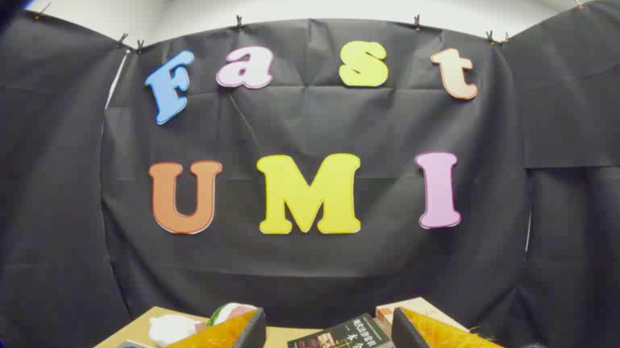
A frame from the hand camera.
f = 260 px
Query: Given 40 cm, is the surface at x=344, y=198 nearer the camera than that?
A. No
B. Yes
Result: A
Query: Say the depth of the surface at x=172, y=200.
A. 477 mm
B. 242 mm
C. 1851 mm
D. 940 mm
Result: D
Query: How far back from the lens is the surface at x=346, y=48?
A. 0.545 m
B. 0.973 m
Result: B
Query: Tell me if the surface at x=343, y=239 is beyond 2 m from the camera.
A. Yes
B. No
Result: B
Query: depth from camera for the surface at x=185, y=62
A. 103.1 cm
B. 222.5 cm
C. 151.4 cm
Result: A
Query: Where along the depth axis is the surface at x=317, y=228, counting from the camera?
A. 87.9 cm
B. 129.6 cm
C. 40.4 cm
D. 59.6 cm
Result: A
